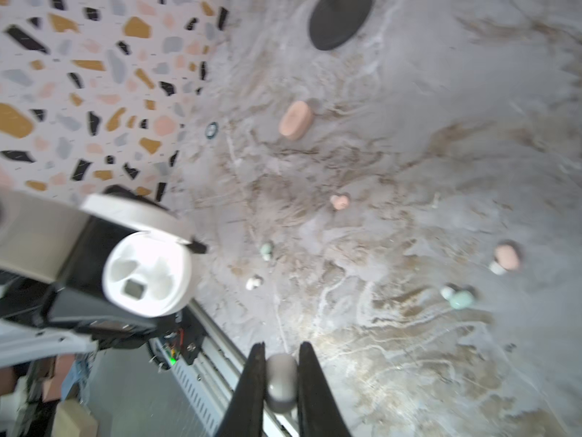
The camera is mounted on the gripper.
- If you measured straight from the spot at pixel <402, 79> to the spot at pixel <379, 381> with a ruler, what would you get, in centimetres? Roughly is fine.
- Best guess: 36 centimetres.
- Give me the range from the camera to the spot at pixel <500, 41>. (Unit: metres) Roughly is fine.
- Close to 0.28 metres.
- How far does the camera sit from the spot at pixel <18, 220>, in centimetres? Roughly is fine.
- Approximately 13 centimetres.
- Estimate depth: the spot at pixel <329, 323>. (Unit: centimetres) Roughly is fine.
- Close to 33 centimetres.
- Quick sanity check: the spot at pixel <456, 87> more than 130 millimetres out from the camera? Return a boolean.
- true
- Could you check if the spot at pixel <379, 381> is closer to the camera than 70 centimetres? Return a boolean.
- true
